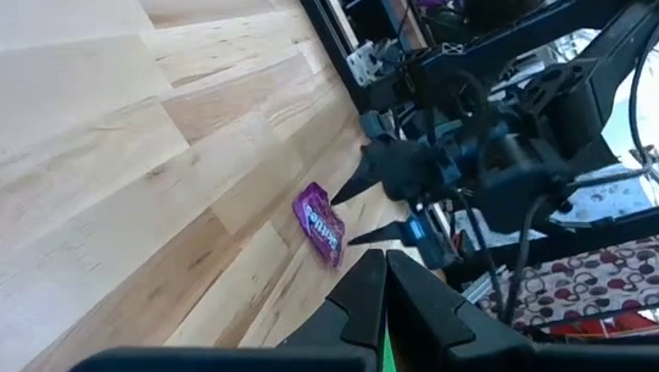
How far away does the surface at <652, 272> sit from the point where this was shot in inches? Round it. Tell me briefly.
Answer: Depth: 90 inches.
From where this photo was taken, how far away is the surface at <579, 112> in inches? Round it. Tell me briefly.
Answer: Estimated at 13 inches.
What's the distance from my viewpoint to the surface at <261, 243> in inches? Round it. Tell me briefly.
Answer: Close to 13 inches.
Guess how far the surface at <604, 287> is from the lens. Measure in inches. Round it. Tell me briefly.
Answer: 93 inches from the camera.
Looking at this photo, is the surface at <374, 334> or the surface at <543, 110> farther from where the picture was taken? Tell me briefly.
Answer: Probably the surface at <543, 110>.
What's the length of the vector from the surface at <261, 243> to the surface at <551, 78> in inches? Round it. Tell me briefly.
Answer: Close to 12 inches.
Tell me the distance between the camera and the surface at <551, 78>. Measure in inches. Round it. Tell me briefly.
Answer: Roughly 14 inches.
